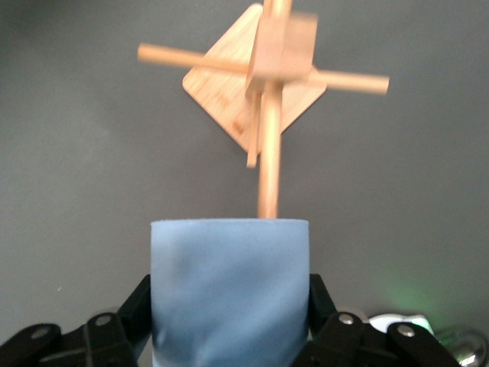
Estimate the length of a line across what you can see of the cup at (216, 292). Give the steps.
Physical size ≈ 7.0 cm
Edges: (150, 292), (309, 292)
Apparent size = 309 - 150 = 159 px
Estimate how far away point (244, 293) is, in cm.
11.8
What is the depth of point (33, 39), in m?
0.434
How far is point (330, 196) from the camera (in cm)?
50.3
